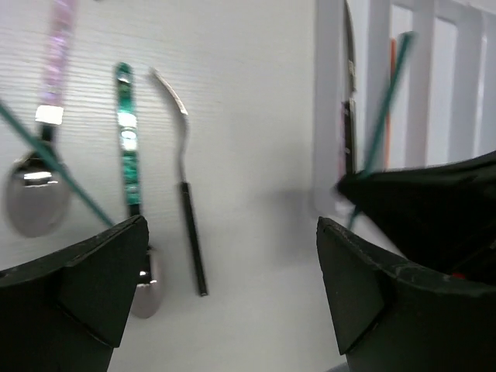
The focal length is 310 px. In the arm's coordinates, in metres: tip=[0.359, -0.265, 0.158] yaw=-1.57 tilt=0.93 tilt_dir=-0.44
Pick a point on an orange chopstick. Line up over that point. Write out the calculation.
Orange chopstick: at (393, 58)
Where the gripper would land: (159, 197)
Gap right in the image: about 0.296 m
Gap up in the image: about 0.167 m
Image right, in the arm's axes = (cos(yaw), sin(yaw)) = (cos(-1.57), sin(-1.57)) = (0.001, -1.000)
Image up, in the arm's axes = (-sin(yaw), cos(yaw)) = (1.000, 0.001)
Move = gap right * image right + gap up * image up = 0.296 * (0.001, -1.000) + 0.167 * (1.000, 0.001) = (0.167, -0.296) m
Goal = tip + move = (0.359, -0.265) + (0.167, -0.296) = (0.526, -0.561) m
Length of the move = sqrt(0.167^2 + (-0.296)^2) = 0.340 m
Lined up to begin with (within 0.02 m)? 0.340 >= 0.02, so no
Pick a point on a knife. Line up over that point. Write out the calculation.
Knife: at (349, 93)
Where the gripper would land: (159, 197)
Gap right in the image: about 0.222 m
Gap up in the image: about 0.115 m
Image right, in the arm's axes = (cos(yaw), sin(yaw)) = (cos(-1.57), sin(-1.57)) = (0.001, -1.000)
Image up, in the arm's axes = (-sin(yaw), cos(yaw)) = (1.000, 0.001)
Move = gap right * image right + gap up * image up = 0.222 * (0.001, -1.000) + 0.115 * (1.000, 0.001) = (0.115, -0.222) m
Goal = tip + move = (0.359, -0.265) + (0.115, -0.222) = (0.474, -0.487) m
Length of the move = sqrt(0.115^2 + (-0.222)^2) = 0.250 m
Lined up to begin with (within 0.02 m)? 0.250 >= 0.02, so no
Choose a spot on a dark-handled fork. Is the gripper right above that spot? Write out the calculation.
Dark-handled fork: at (186, 201)
Where the gripper would land: (159, 197)
Gap right in the image: about 0.022 m
Gap up in the image: about -0.004 m
Image right, in the arm's axes = (cos(yaw), sin(yaw)) = (cos(-1.57), sin(-1.57)) = (0.001, -1.000)
Image up, in the arm's axes = (-sin(yaw), cos(yaw)) = (1.000, 0.001)
Move = gap right * image right + gap up * image up = 0.022 * (0.001, -1.000) + (-0.004) * (1.000, 0.001) = (-0.004, -0.022) m
Goal = tip + move = (0.359, -0.265) + (-0.004, -0.022) = (0.355, -0.287) m
Length of the move = sqrt((-0.004)^2 + (-0.022)^2) = 0.022 m
Lined up (within 0.02 m)? 0.022 >= 0.02, so no
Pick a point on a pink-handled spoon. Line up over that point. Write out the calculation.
Pink-handled spoon: at (36, 200)
Where the gripper would land: (159, 197)
Gap right in the image: about -0.092 m
Gap up in the image: about 0.005 m
Image right, in the arm's axes = (cos(yaw), sin(yaw)) = (cos(-1.57), sin(-1.57)) = (0.001, -1.000)
Image up, in the arm's axes = (-sin(yaw), cos(yaw)) = (1.000, 0.001)
Move = gap right * image right + gap up * image up = -0.092 * (0.001, -1.000) + 0.005 * (1.000, 0.001) = (0.005, 0.092) m
Goal = tip + move = (0.359, -0.265) + (0.005, 0.092) = (0.364, -0.173) m
Length of the move = sqrt(0.005^2 + 0.092^2) = 0.092 m
Lined up to begin with (within 0.02 m)? 0.092 >= 0.02, so no
